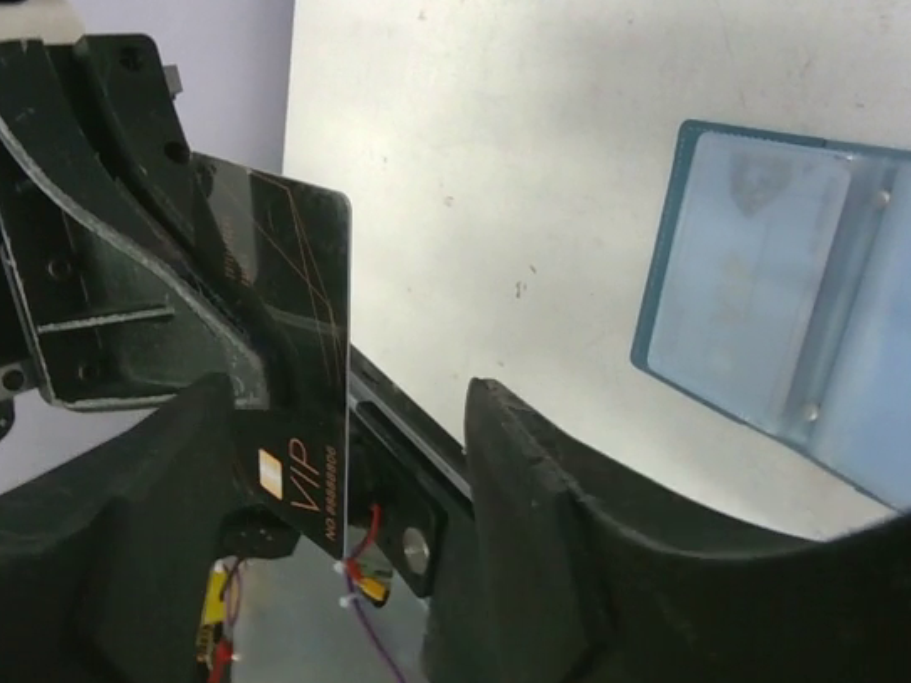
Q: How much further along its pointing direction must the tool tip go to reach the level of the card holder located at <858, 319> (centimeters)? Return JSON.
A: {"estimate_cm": 5.4}
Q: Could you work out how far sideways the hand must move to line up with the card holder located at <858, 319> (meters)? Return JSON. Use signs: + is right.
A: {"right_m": 0.154}
